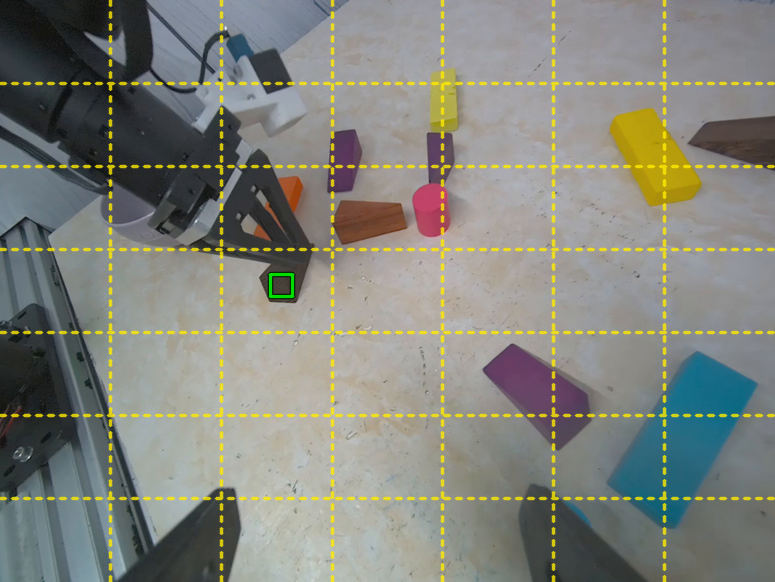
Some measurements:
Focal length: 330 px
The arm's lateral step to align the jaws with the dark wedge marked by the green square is 3.6 inches to the left.
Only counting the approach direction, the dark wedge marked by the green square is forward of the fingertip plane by 7.9 inches.
